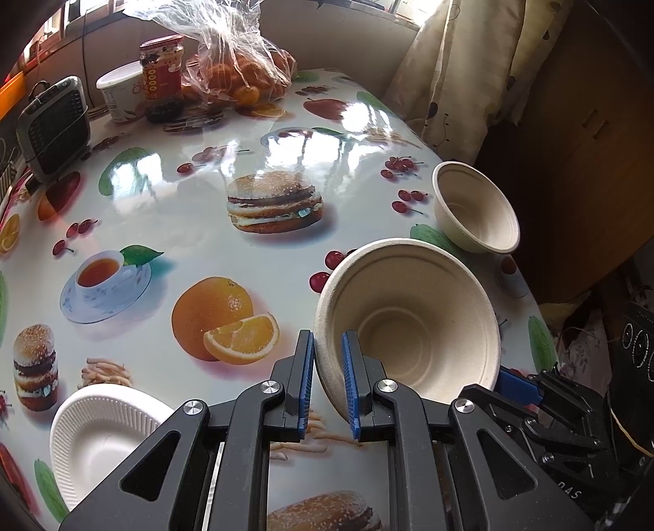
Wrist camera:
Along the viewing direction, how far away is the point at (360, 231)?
That's 24.1 cm.

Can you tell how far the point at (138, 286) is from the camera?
Close to 16.2 cm.

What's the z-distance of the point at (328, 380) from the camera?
It's 11.5 cm away.

